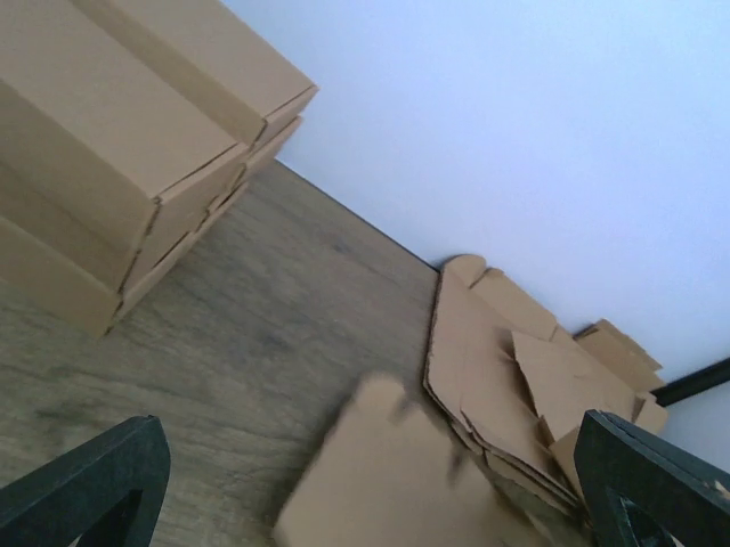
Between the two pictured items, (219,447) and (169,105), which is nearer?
(169,105)

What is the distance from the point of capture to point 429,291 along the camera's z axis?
66.0 cm

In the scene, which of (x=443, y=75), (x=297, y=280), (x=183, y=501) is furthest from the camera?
(x=443, y=75)

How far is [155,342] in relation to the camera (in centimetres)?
35.1

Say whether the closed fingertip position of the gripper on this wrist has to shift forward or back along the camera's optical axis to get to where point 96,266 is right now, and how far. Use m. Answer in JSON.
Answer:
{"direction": "forward", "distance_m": 0.180}

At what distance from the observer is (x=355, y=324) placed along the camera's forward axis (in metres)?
0.515

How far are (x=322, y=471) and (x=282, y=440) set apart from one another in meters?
0.044

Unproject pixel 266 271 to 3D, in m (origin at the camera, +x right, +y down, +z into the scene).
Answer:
(-0.109, -0.006, 0.474)

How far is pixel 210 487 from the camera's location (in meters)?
0.314

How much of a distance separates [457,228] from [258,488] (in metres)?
0.483

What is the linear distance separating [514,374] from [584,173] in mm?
301

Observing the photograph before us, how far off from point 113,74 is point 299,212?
320mm

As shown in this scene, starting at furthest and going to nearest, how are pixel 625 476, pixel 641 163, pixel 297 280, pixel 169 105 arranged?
pixel 641 163 → pixel 297 280 → pixel 169 105 → pixel 625 476

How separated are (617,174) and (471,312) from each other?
279mm

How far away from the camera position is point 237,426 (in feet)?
1.159

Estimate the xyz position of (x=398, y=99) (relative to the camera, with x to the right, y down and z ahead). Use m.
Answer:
(0.037, -0.225, 0.565)

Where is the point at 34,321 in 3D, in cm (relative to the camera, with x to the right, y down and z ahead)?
(-23.1, 3.1, 30.5)

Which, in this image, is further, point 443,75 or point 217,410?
point 443,75

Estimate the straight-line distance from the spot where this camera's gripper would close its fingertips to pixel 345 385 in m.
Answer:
0.363

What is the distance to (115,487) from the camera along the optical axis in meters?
0.077

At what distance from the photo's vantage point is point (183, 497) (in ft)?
0.982

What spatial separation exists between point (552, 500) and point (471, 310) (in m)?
0.276

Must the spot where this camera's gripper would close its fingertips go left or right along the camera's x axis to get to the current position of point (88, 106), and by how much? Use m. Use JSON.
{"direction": "left", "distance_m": 0.150}

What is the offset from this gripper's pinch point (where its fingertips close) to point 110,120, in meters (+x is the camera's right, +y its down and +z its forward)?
(-0.141, -0.120, 0.144)

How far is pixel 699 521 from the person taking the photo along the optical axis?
6.1cm

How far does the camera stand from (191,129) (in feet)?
0.907
